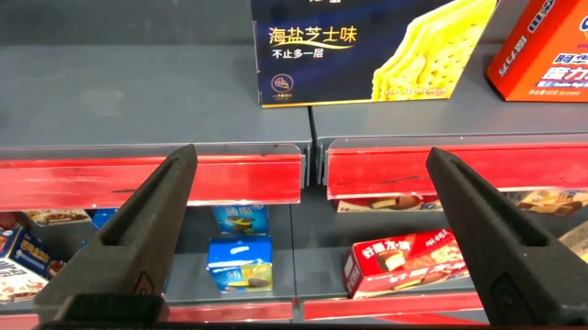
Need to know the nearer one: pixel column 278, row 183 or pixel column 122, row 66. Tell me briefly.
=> Pixel column 278, row 183, by the look of it.
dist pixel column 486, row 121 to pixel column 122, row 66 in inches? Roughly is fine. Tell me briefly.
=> Somewhere around 12 inches.
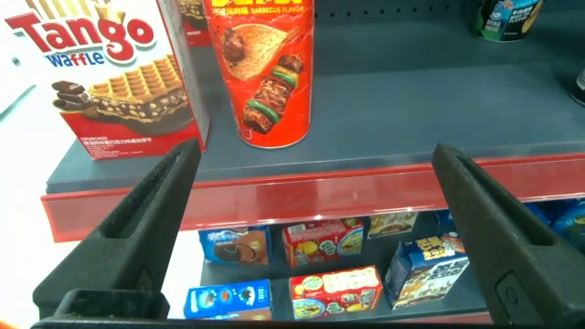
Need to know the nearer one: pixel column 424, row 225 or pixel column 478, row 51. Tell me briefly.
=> Pixel column 478, row 51, by the look of it.
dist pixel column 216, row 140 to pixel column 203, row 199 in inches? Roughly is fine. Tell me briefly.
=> Somewhere around 2 inches.
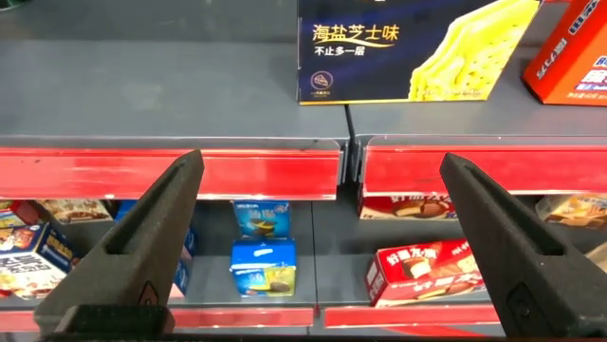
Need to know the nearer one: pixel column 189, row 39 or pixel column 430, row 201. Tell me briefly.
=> Pixel column 189, row 39, by the look of it.
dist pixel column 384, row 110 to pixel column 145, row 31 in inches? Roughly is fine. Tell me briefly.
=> Somewhere around 10 inches.
